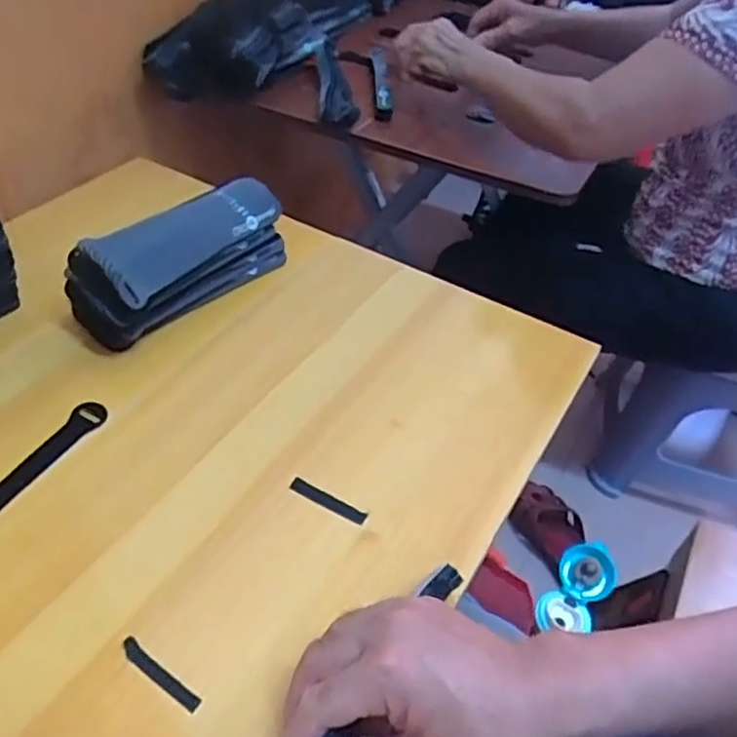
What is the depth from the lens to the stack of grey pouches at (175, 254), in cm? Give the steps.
Edge pixels: (66, 295), (282, 210)
Physical size parallel to the image plane: about 21.1 cm
Size in pixels = sqrt((282 - 66)^2 + (295 - 210)^2) = 232 px
Focal length: about 660 px
Depth = focal length * physical size / size in pixels = 660 * 21.1 / 232 = 60.0 cm
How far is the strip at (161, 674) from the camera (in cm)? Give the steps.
Edge pixels: (123, 640), (197, 708)
Physical size parallel to the image plane: about 5.9 cm
Size in pixels = sqrt((197 - 123)^2 + (708 - 640)^2) = 100 px
Depth = focal length * physical size / size in pixels = 660 * 5.9 / 100 = 38.9 cm
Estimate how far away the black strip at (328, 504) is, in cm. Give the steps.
Edge pixels: (291, 482), (365, 521)
Physical size parallel to the image plane: about 6.1 cm
Size in pixels = sqrt((365 - 291)^2 + (521 - 482)^2) = 84 px
Depth = focal length * physical size / size in pixels = 660 * 6.1 / 84 = 47.9 cm
